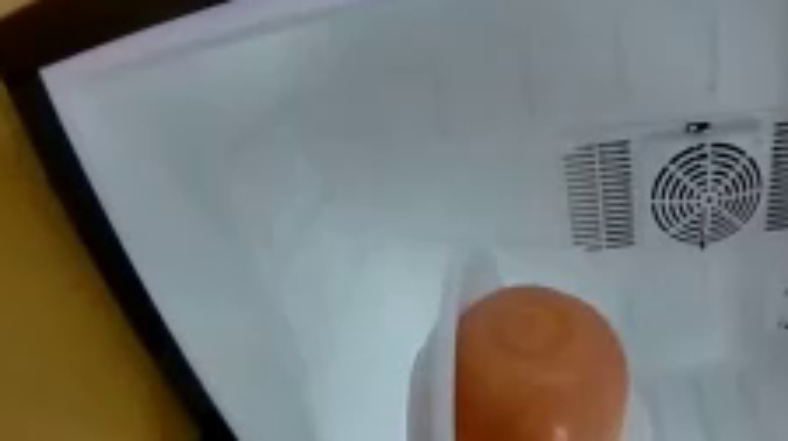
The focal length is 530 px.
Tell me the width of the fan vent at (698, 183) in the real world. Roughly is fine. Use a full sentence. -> The true width of the fan vent at (698, 183) is 80mm.
